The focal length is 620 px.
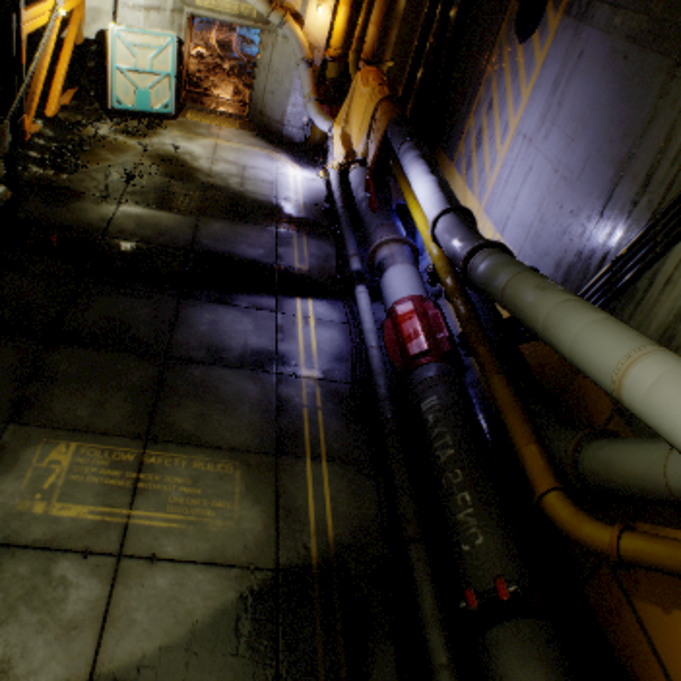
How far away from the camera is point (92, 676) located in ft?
16.3

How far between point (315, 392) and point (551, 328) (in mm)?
3841

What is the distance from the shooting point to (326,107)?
15.9 metres

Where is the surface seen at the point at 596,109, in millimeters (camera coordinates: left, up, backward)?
(-2971, 2710, -7283)

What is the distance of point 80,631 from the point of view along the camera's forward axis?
518cm

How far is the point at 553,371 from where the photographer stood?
7431 millimetres

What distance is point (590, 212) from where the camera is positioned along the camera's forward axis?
713 centimetres

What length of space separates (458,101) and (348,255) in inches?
145

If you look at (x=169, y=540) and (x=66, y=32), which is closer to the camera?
(x=169, y=540)

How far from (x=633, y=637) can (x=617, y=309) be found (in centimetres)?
300

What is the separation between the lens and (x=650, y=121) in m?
6.33

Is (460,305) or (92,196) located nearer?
(460,305)

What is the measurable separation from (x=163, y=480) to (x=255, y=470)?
1.02 metres

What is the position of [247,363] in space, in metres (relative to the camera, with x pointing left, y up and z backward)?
(1.30, -0.30, -8.52)

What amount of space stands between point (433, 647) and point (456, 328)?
5.52 metres

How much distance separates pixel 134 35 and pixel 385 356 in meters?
10.7

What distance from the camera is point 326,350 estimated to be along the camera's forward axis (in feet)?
30.3

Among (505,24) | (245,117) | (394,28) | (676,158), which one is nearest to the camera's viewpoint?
(676,158)

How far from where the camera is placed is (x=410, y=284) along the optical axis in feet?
32.5

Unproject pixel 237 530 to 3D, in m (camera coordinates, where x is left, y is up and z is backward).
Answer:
(1.06, -1.91, -6.37)

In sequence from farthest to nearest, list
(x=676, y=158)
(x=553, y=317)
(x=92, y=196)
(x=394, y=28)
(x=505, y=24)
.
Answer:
(x=394, y=28) → (x=92, y=196) → (x=505, y=24) → (x=676, y=158) → (x=553, y=317)

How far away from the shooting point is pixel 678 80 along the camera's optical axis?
6.02 m

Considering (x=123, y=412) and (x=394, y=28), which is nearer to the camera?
(x=123, y=412)
